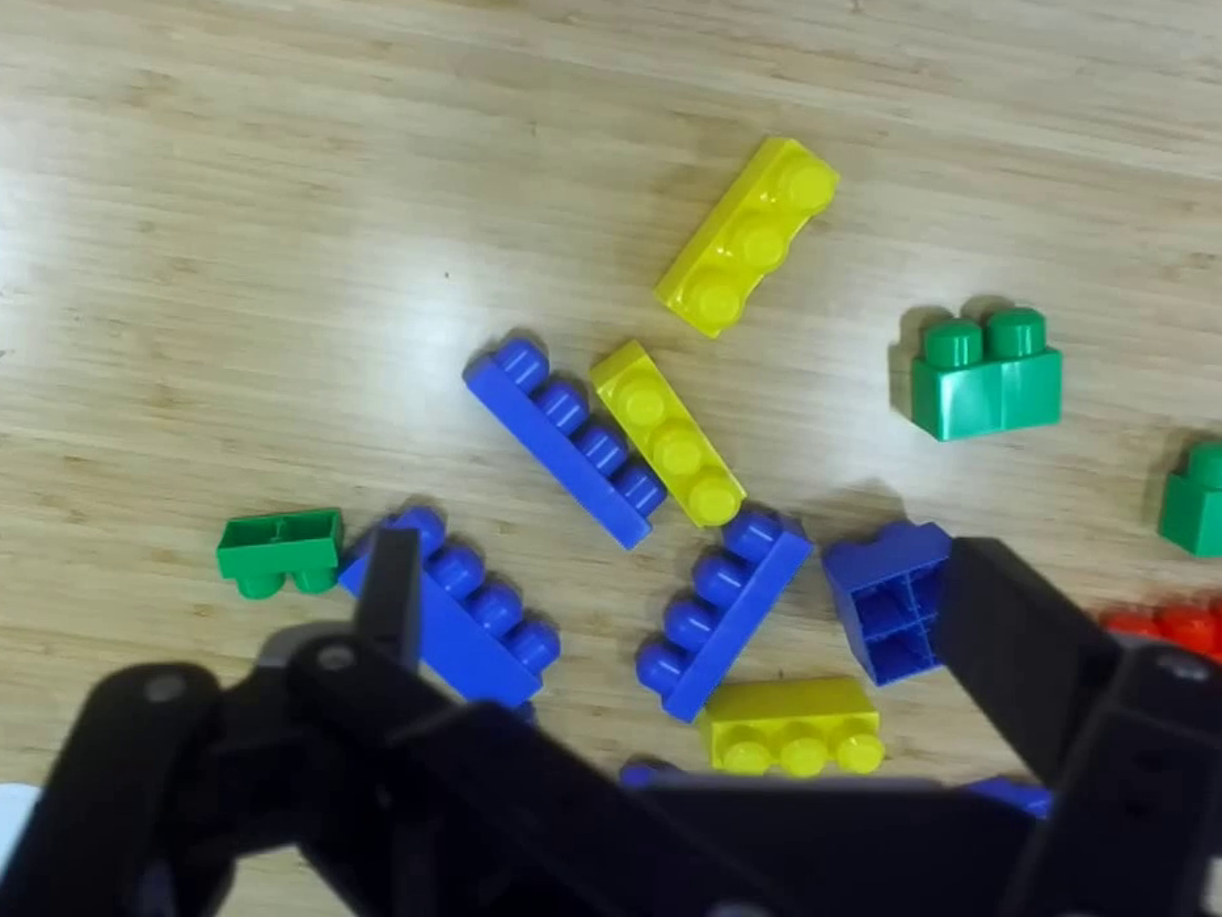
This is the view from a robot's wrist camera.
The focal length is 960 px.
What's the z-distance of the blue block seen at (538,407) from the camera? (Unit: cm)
Approx. 50.2 centimetres.
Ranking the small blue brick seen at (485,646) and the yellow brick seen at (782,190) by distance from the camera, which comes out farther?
The small blue brick.
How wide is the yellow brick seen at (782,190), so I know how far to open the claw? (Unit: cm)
Approx. 4.2 centimetres.
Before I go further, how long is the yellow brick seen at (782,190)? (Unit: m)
Approx. 0.094 metres.
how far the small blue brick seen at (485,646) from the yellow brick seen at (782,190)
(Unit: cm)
Approx. 28.8 centimetres.
